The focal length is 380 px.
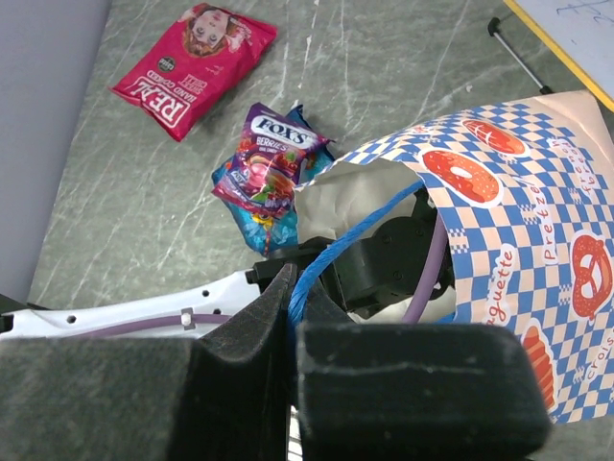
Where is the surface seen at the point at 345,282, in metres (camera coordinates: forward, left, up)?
(0.296, -0.025, -0.043)

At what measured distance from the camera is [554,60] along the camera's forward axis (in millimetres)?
487

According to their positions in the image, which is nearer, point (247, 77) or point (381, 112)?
point (381, 112)

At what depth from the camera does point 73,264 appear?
0.712 metres

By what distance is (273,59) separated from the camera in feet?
2.105

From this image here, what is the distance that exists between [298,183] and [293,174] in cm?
1.8

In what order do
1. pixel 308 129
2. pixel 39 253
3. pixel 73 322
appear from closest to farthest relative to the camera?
pixel 73 322
pixel 308 129
pixel 39 253

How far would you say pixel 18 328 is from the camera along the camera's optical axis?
25.2cm

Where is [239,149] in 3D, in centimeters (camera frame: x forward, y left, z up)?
(54.0, 10.7, 11.2)

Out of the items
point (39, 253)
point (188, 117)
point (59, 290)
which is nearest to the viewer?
point (188, 117)

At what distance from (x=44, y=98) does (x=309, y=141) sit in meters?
0.607

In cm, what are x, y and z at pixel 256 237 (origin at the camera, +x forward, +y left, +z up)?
(53.5, 8.1, -1.4)

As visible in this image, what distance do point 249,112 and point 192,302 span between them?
34.1cm

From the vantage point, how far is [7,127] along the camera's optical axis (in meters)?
0.697

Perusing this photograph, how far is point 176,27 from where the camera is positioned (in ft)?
2.160

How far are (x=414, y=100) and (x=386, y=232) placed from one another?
1.121 feet

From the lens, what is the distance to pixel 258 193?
49.8 centimetres

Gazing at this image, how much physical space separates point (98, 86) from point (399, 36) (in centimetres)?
62.2

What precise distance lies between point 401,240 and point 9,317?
27.5cm

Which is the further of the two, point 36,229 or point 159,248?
point 36,229

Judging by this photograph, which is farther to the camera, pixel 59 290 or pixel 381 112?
pixel 59 290

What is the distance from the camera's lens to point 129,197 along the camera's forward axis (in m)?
0.694

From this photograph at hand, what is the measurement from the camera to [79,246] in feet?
2.349
